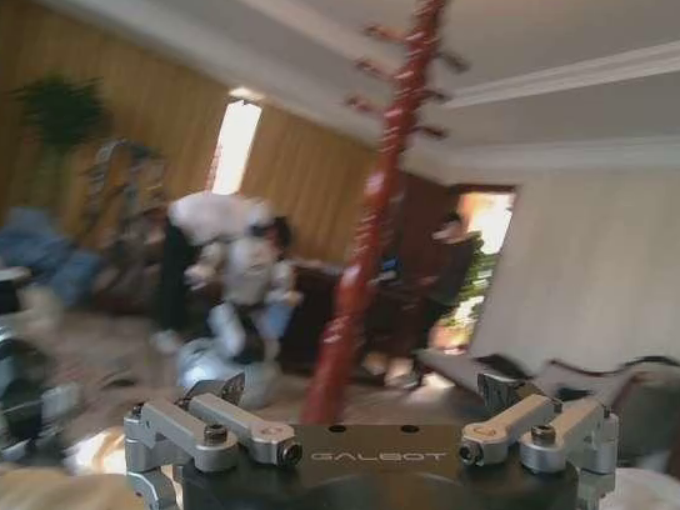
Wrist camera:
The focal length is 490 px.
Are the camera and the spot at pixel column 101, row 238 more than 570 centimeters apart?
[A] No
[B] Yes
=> [A] No
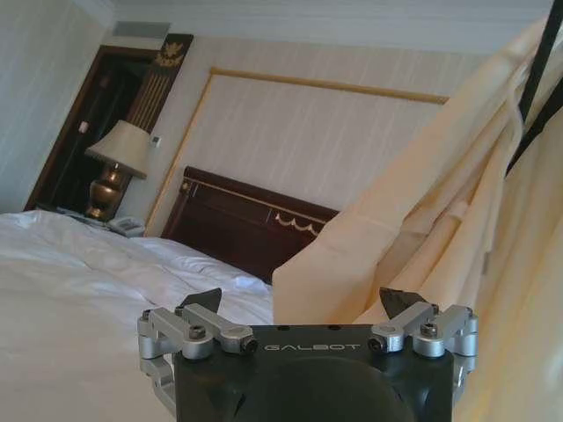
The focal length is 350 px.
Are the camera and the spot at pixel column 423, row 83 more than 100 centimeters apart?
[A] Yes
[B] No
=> [A] Yes
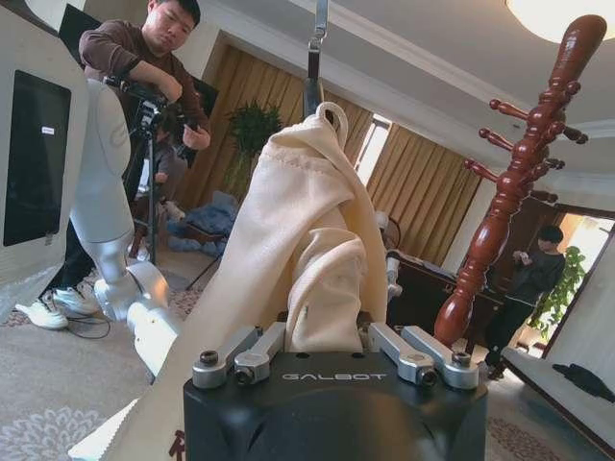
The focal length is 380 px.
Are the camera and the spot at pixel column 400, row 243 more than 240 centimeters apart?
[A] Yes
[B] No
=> [A] Yes
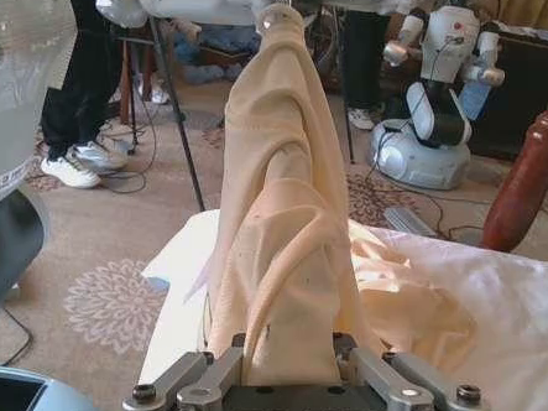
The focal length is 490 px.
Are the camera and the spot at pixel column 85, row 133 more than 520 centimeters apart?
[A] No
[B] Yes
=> [A] No
